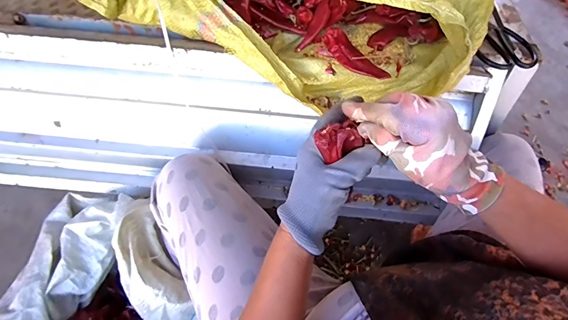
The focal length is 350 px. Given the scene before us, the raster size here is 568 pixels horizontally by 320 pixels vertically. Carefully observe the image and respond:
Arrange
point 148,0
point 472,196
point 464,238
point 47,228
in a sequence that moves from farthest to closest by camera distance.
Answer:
point 47,228
point 148,0
point 464,238
point 472,196

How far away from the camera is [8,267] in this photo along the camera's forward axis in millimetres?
1133

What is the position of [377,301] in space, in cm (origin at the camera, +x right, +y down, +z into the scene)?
(9.1, 13.5, 33.6)

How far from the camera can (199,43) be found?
530mm

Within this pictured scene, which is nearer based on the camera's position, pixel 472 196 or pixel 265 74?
pixel 472 196

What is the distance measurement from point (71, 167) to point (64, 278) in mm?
220

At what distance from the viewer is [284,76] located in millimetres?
479

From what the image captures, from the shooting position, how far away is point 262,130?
0.621 metres

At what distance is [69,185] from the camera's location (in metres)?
0.788

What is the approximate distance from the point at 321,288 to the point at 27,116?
619 mm

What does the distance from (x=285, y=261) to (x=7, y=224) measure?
118.7cm

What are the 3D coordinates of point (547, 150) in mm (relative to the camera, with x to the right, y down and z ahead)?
(984, -33, 1198)

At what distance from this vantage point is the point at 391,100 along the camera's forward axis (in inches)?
11.85

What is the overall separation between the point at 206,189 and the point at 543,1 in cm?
227.0

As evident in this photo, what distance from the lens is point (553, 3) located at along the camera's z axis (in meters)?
1.808

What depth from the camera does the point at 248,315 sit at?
13.34 inches

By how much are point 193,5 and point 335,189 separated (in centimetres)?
33.6

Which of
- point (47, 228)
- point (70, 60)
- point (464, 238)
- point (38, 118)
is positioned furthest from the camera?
point (47, 228)

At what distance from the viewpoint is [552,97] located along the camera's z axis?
135.0 cm

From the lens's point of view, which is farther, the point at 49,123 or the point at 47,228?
the point at 47,228

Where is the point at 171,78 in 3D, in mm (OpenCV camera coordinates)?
(-179, -134, 581)

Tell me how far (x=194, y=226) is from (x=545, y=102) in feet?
4.940

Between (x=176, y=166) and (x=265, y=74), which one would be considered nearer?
(x=265, y=74)
